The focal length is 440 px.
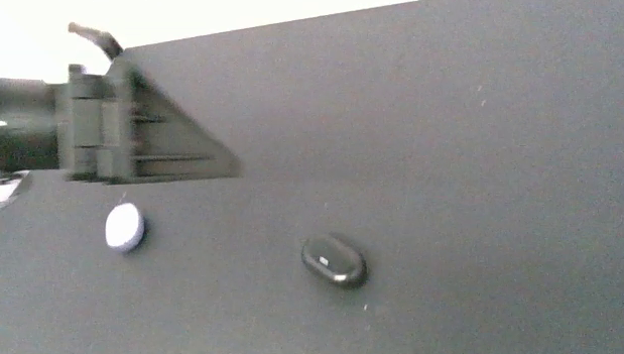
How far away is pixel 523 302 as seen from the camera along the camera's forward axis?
13.41 inches

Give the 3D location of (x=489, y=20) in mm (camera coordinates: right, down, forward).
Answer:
(224, -198, 563)

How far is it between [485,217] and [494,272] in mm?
54

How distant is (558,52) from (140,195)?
1.744ft

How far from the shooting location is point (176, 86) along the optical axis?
28.61 inches

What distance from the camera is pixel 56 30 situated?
820 mm

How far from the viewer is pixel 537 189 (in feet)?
1.300

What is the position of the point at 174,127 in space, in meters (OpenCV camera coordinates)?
(-0.085, -0.031, 0.267)

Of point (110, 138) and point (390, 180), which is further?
point (390, 180)

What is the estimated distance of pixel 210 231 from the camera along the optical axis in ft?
1.613

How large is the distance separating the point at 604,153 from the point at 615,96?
0.242 ft

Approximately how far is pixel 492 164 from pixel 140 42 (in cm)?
75.8

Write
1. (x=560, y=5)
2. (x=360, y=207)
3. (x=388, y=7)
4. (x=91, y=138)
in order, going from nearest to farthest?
(x=91, y=138), (x=360, y=207), (x=560, y=5), (x=388, y=7)

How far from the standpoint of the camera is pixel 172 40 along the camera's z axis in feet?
2.782

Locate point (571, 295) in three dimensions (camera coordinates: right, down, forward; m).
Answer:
(0.194, 0.088, 0.334)

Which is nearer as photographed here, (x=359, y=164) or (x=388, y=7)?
(x=359, y=164)

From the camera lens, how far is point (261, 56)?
0.691 m

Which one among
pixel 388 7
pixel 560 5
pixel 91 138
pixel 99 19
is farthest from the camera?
pixel 99 19

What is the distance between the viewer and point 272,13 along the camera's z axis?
74.5 centimetres

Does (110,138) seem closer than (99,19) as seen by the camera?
Yes

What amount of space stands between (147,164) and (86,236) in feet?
1.221

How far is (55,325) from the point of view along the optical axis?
0.479m

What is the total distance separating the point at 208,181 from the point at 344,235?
0.205 m
